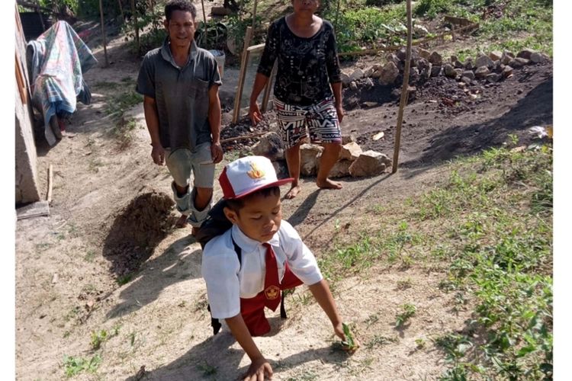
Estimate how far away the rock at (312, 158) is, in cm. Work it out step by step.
Edge pixels: (309, 143), (309, 177)
Real size ≈ 33.5 cm
Apparent size = 177 − 143 = 34 px
Focal length ≈ 610 px
Depth = focal length × real size ÷ apparent size = 610 × 33.5 ÷ 34 = 601.0 cm
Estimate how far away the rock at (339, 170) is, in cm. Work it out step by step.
Edge pixels: (329, 173), (350, 173)
Real size ≈ 20.1 cm
Apparent size = 350 − 329 = 21 px
Depth = focal length × real size ÷ apparent size = 610 × 20.1 ÷ 21 = 583.9 cm
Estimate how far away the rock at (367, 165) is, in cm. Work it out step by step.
Edge pixels: (348, 169), (391, 160)
Real size ≈ 41.2 cm
Apparent size = √((391 − 348)² + (169 − 160)²) = 44 px
Depth = focal length × real size ÷ apparent size = 610 × 41.2 ÷ 44 = 571.2 cm
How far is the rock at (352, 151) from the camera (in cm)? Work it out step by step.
Edge pixels: (340, 151), (362, 151)
Real size ≈ 22.0 cm
Apparent size = 362 − 340 = 22 px
Depth = focal length × real size ÷ apparent size = 610 × 22.0 ÷ 22 = 610.0 cm
